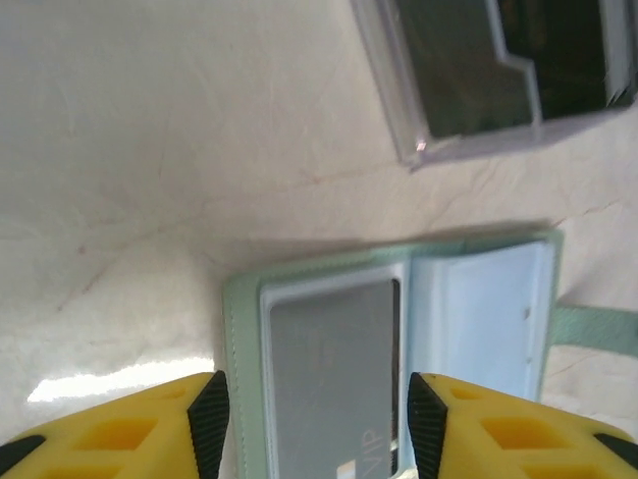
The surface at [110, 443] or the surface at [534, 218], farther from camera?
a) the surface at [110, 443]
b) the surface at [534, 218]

b) the surface at [534, 218]

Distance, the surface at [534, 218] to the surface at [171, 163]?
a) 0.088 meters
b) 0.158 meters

b) 0.158 meters

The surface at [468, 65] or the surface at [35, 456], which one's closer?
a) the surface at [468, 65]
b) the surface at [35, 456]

b) the surface at [35, 456]

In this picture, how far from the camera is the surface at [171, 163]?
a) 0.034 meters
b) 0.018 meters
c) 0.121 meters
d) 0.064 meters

c) 0.121 meters

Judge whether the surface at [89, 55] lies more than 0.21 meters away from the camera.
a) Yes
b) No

b) No

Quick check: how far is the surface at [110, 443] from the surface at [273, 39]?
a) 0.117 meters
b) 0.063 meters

a) 0.117 meters

